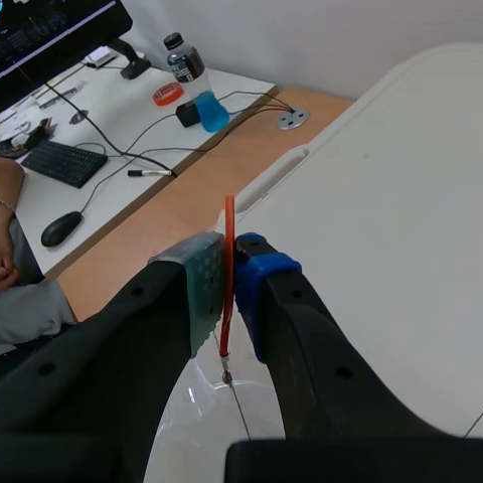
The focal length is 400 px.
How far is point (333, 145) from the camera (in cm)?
40.9
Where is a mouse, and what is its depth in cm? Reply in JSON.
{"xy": [59, 228], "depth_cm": 86.8}
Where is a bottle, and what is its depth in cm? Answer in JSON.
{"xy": [187, 67], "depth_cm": 82.7}
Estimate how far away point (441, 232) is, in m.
0.304
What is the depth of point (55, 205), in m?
0.989
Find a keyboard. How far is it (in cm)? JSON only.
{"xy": [59, 164], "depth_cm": 110.2}
